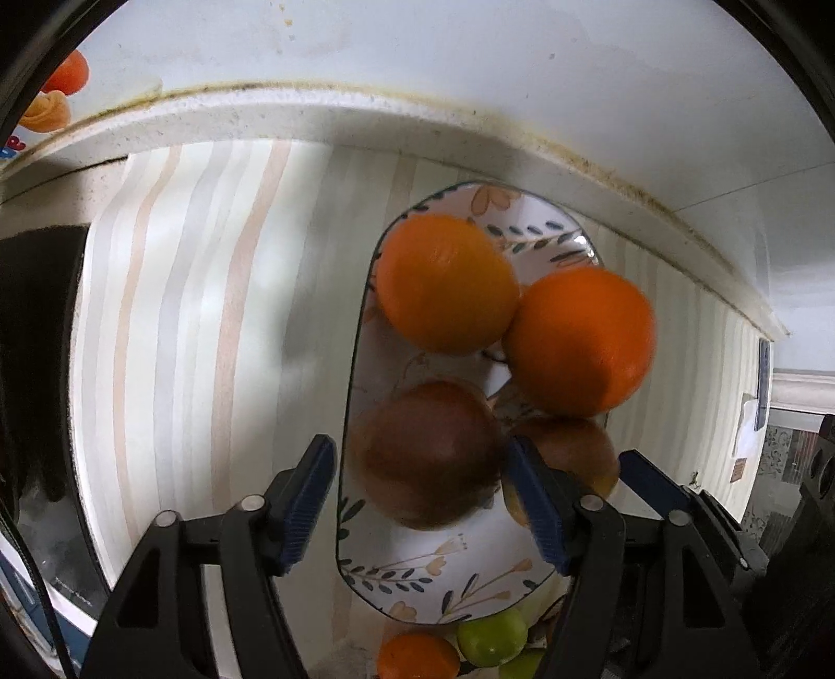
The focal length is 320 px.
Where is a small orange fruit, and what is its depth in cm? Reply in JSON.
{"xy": [448, 291], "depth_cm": 11.9}
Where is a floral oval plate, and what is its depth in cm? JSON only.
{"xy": [474, 566], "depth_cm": 18.1}
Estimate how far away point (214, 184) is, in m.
0.148
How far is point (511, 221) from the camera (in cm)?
17.3
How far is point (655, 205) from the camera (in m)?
0.172
